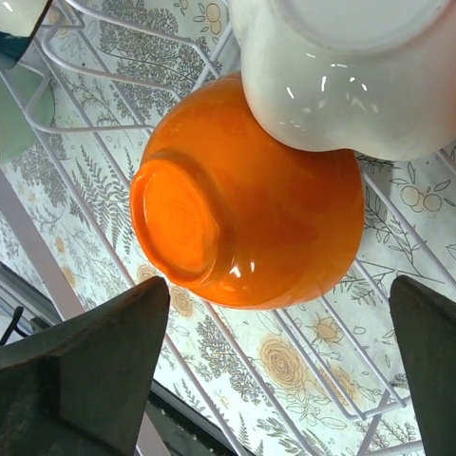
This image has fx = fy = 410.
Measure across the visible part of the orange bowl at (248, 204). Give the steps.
Real span ≈ 9.9 cm
Edges: (149, 140), (344, 272)
Span in pixels = sqrt((344 - 149)^2 + (272 - 140)^2) = 235 px
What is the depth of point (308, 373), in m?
0.268
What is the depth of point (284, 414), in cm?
29.3
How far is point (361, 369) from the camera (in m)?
0.238
